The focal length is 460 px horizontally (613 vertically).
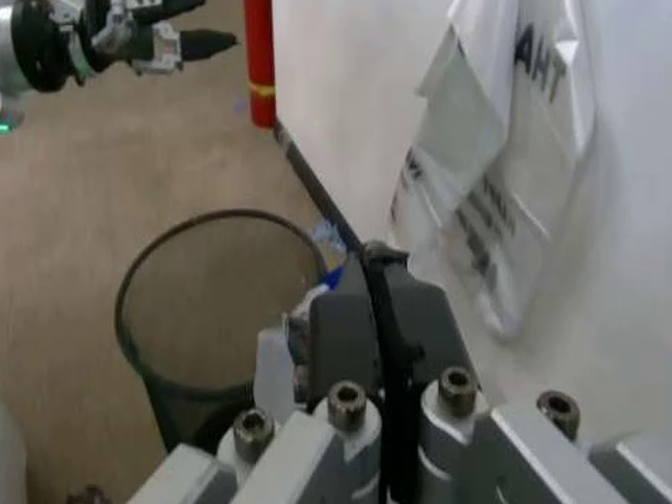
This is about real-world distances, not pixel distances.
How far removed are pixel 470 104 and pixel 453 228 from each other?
139mm

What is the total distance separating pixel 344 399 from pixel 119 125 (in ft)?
4.643

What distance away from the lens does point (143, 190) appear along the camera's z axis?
1114 mm

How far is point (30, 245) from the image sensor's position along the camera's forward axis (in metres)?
0.973

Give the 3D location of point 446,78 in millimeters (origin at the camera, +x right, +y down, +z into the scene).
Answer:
(125, -147, 530)

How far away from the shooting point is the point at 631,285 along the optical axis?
42.1 cm

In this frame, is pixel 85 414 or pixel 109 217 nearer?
pixel 85 414

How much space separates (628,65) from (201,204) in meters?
0.896

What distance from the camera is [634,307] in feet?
1.389

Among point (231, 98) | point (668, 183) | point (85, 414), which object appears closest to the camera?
point (668, 183)

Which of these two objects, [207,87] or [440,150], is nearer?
[440,150]

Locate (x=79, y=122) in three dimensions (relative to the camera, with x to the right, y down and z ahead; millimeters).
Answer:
(-754, -286, 1333)

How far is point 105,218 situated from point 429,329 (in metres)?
1.083

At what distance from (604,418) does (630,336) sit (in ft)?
0.261

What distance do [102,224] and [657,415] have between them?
3.396 ft

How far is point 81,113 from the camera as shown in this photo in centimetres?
135.9

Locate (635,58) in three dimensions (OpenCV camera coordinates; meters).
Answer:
(0.246, -0.119, 0.386)

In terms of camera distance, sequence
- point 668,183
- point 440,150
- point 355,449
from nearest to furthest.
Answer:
point 355,449 < point 668,183 < point 440,150

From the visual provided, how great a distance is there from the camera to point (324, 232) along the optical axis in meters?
1.016

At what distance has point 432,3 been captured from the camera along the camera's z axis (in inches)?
23.76

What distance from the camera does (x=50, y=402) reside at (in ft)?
2.381

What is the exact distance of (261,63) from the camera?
1.242 m

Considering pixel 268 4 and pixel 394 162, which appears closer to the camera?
pixel 394 162
